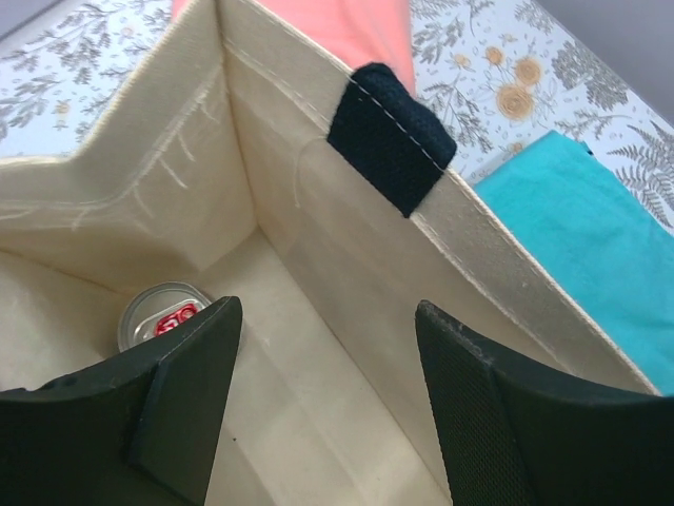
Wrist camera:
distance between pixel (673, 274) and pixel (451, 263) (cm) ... 35.0
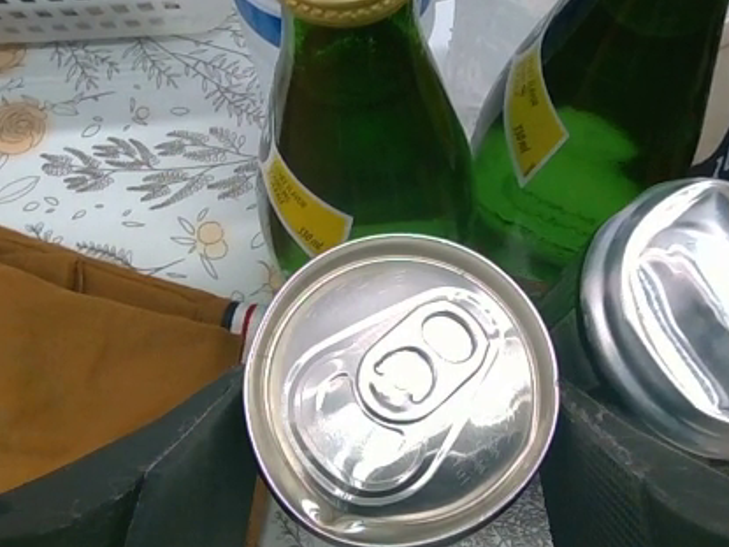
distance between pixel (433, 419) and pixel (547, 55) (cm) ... 10.1
